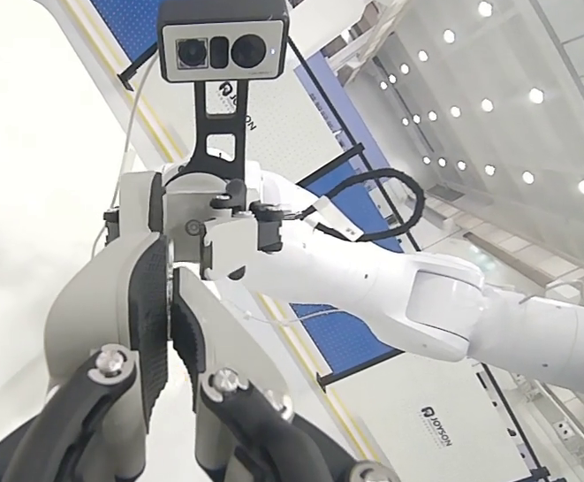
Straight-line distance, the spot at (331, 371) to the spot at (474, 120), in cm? 502 cm
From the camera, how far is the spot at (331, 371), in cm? 380 cm
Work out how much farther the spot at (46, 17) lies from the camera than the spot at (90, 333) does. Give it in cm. 53 cm
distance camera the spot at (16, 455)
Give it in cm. 6 cm
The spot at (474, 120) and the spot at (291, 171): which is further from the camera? the spot at (474, 120)
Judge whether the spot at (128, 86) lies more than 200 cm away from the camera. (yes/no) yes
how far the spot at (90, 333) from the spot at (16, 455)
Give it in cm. 3 cm
